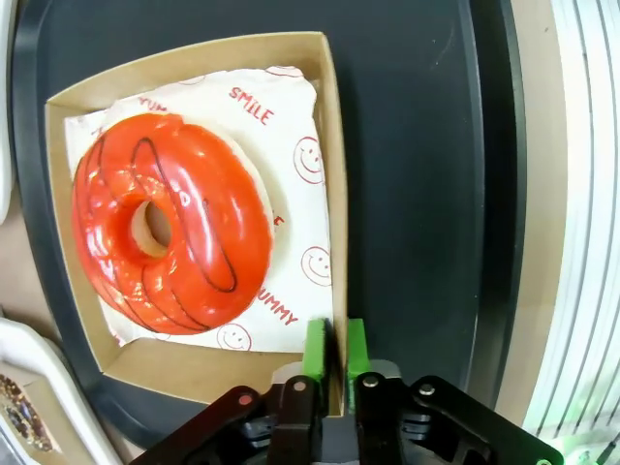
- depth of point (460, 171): 5.2 inches
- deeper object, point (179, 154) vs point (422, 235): point (422, 235)
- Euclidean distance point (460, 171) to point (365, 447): 4.2 inches
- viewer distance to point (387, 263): 5.8 inches
